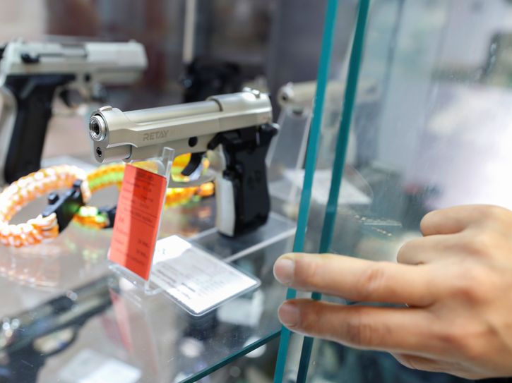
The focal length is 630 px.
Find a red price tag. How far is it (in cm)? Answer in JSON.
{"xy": [138, 220], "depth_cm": 42.2}
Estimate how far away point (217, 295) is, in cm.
43.7
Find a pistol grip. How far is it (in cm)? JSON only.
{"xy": [24, 125], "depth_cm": 58.7}
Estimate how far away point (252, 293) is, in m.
0.451
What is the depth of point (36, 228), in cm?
47.2
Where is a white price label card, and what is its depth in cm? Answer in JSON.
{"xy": [195, 276], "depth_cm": 45.2}
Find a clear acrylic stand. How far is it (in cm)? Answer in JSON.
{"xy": [203, 250], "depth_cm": 49.1}
